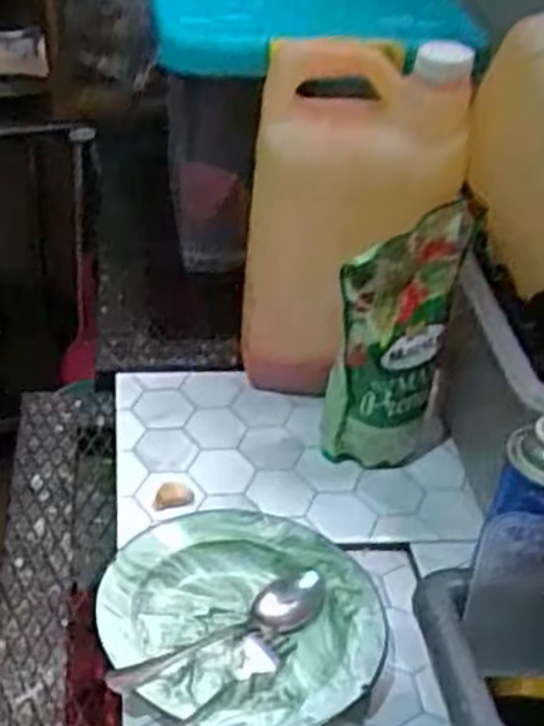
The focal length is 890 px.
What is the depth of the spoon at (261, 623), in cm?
66.8
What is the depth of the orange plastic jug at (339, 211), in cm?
83.8
